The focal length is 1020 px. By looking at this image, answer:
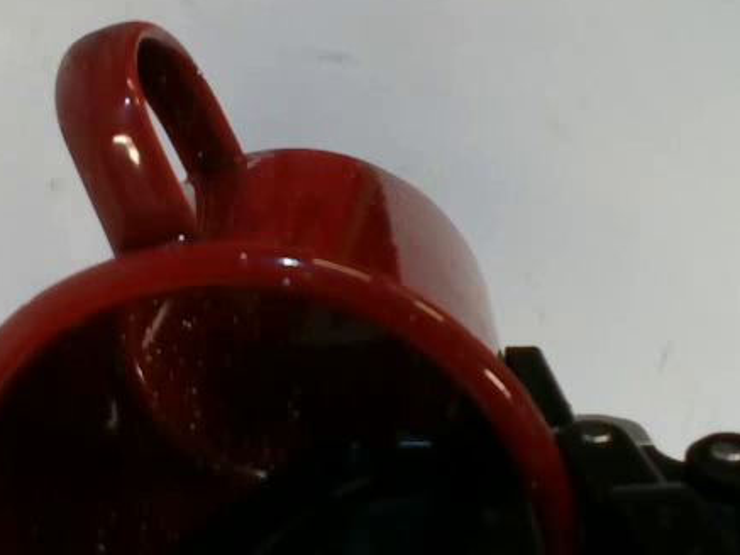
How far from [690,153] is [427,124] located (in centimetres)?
12.9

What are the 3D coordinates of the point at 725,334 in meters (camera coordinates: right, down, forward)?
(0.156, 0.025, 0.466)

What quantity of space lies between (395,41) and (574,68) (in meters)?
0.10

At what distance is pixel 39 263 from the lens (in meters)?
0.54

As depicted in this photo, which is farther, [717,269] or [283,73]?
[283,73]

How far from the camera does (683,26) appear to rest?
0.54 metres

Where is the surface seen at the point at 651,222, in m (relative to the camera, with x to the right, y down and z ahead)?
(0.133, -0.026, 0.494)

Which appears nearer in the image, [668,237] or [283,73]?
[668,237]

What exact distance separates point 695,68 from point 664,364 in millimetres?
160

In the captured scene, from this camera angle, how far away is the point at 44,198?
0.55 metres

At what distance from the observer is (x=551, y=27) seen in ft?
1.80

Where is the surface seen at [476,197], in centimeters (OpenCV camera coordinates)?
(5.3, -4.0, 51.4)

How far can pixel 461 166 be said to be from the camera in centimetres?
52.3

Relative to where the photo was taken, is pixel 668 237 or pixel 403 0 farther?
pixel 403 0

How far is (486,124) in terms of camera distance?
0.53 metres

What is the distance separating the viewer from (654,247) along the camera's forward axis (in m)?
0.49

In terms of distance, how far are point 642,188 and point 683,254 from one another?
0.04m

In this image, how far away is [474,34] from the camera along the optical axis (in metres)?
0.56

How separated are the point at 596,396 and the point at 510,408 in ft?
1.12

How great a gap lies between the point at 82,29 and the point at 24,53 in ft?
0.12

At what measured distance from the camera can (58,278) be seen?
531 millimetres
